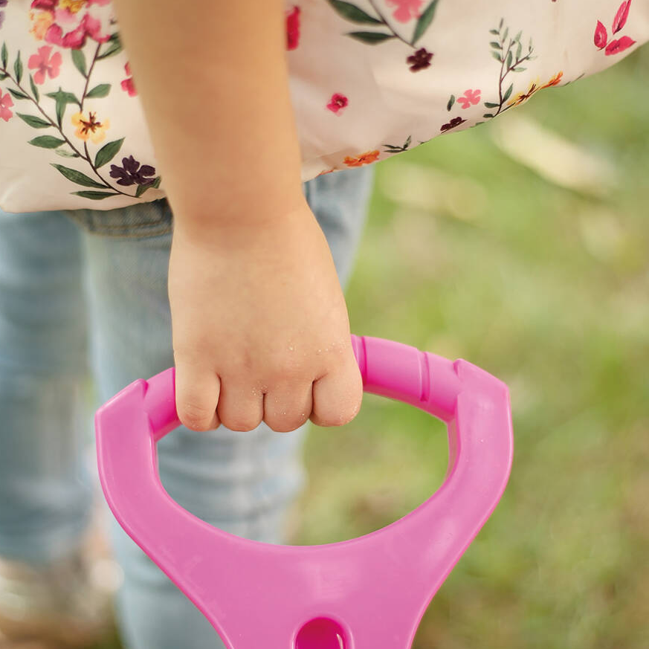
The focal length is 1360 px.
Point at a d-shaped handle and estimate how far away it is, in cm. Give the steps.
Pixel: (383, 378)
Edge pixels: (104, 485), (511, 437)
Size in pixels = √((511 - 104)² + (485 - 437)²) = 410 px
Physical size ≈ 13.1 cm
Distance = focal length × physical size / size in pixels = 1360 × 13.1 / 410 = 43.5 cm
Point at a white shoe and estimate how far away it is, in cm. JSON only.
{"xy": [44, 598], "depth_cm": 68.3}
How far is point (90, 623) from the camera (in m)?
0.692
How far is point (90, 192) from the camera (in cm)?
43.5
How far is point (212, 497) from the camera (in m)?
0.518
